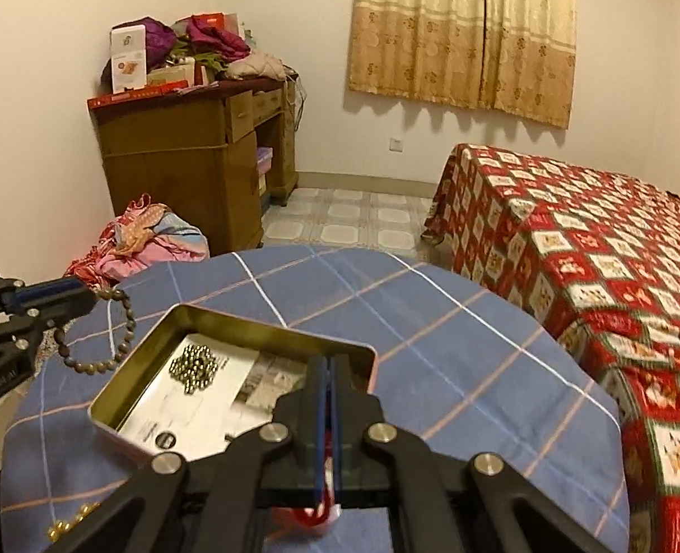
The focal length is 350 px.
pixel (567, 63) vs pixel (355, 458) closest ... pixel (355, 458)
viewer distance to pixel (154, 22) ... 37.6 inches
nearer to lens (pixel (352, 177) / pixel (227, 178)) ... pixel (227, 178)
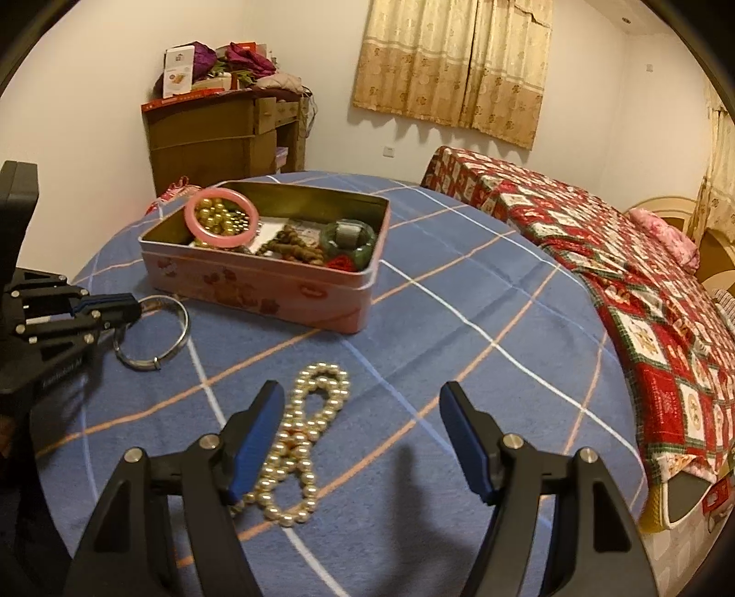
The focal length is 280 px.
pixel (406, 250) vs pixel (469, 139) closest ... pixel (406, 250)
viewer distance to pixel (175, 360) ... 6.2 inches
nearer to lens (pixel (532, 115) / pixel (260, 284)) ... pixel (260, 284)
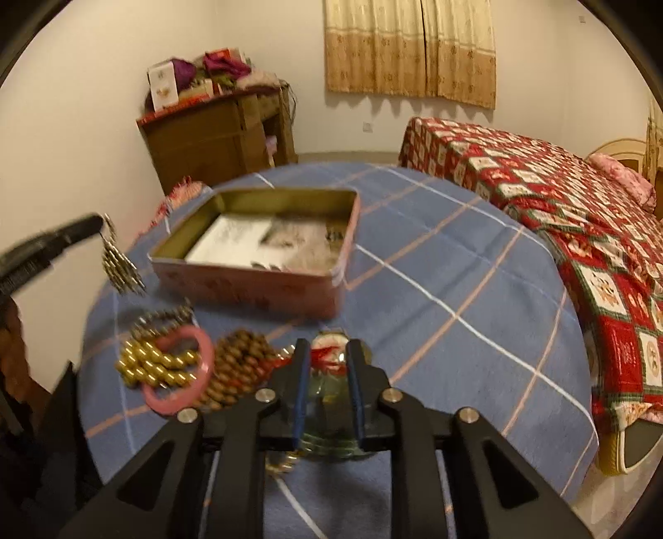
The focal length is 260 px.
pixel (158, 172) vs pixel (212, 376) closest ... pixel (212, 376)
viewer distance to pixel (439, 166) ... 32.9 inches
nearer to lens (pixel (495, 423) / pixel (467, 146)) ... pixel (495, 423)
